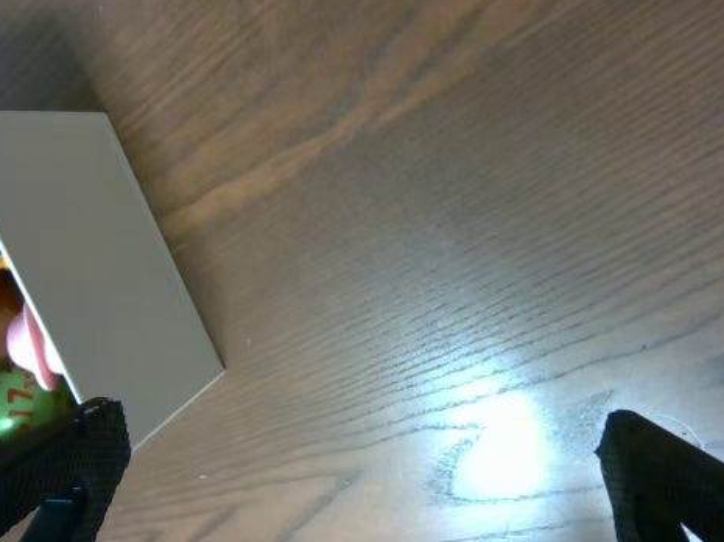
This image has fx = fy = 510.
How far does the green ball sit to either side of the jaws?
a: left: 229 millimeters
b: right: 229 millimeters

a

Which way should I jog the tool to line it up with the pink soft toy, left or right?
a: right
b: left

b

